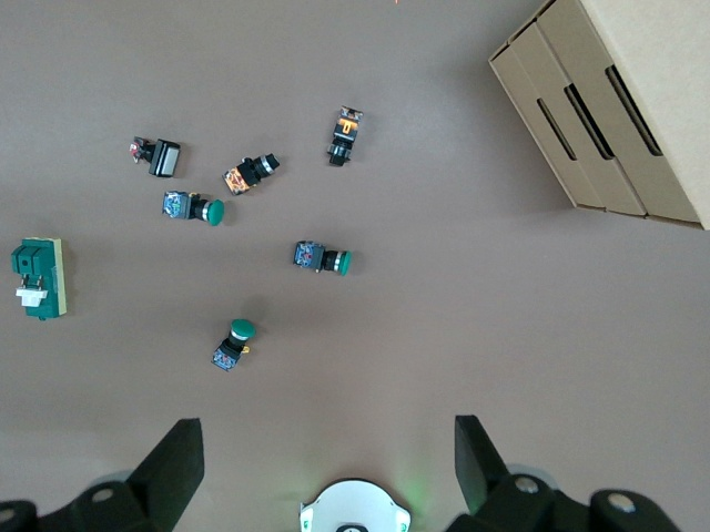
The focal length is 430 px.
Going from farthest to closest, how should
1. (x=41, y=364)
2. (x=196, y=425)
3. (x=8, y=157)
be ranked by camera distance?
1. (x=41, y=364)
2. (x=8, y=157)
3. (x=196, y=425)

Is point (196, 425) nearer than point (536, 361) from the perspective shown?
Yes

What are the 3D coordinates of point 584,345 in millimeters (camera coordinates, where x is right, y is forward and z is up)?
(349, 658, -120)

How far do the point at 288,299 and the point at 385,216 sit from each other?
7.63 inches

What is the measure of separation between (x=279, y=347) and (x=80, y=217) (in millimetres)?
359

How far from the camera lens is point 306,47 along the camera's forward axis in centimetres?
58.0

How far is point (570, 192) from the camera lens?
0.60 m

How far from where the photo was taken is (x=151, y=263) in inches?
25.78

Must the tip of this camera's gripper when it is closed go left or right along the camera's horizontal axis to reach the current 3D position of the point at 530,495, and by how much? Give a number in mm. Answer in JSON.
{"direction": "right", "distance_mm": 51}

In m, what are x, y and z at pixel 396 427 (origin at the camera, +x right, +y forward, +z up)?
(0.064, 0.701, -0.261)

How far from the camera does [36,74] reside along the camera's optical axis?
0.60m

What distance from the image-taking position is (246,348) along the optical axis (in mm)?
668

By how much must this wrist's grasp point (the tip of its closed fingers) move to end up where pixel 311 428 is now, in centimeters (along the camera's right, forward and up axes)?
(-6.6, 54.4, -20.6)

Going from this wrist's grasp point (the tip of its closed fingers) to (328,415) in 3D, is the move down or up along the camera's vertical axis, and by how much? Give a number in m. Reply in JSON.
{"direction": "down", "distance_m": 0.181}

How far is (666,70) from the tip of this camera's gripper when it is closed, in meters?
0.38

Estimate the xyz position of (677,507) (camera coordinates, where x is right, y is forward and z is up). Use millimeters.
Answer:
(534, 713, -401)

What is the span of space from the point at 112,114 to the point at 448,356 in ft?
2.01

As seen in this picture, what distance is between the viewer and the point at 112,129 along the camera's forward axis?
2.011ft

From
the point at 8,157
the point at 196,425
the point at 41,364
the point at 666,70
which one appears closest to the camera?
the point at 196,425

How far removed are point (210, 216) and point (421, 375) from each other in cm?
39.9

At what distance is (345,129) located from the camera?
0.57 meters

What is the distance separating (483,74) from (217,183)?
401 millimetres

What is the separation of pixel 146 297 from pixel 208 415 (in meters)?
0.22

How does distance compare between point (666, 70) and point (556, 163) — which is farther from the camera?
point (556, 163)

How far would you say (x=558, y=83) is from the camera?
1.455ft

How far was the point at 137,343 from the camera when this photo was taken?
68.5 cm

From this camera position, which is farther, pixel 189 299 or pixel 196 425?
pixel 189 299
